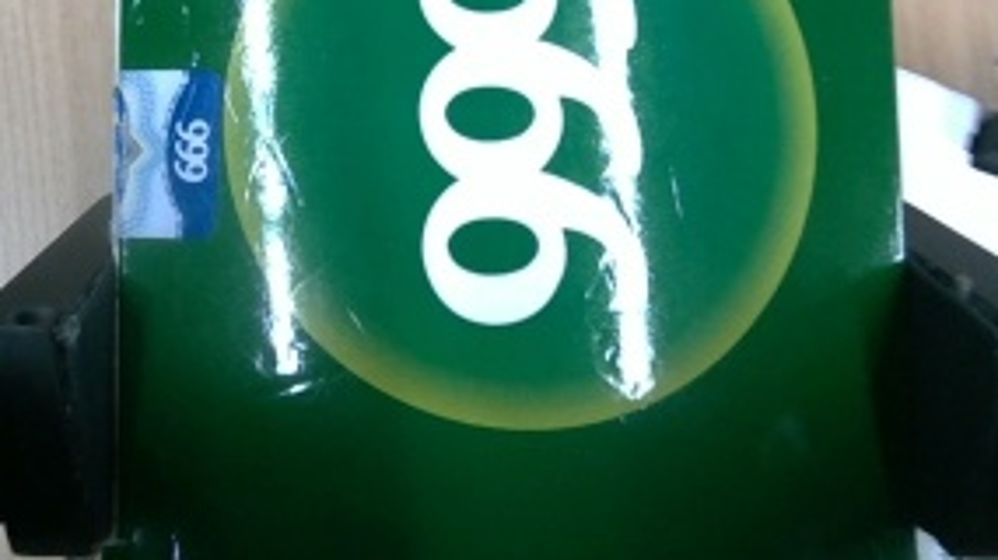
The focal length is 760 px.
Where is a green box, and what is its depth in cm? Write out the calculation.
Position in the image: (509, 180)
Endpoints: (120, 175), (894, 175)
Size in the image = 894 - 120 = 774 px
Real size ≈ 7.9 cm
Distance from the camera = focal length · real size / size in the image = 760 · 7.9 / 774 = 7.8 cm
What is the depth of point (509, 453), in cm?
7.5
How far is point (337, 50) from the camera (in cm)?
7.5
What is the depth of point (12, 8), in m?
0.17
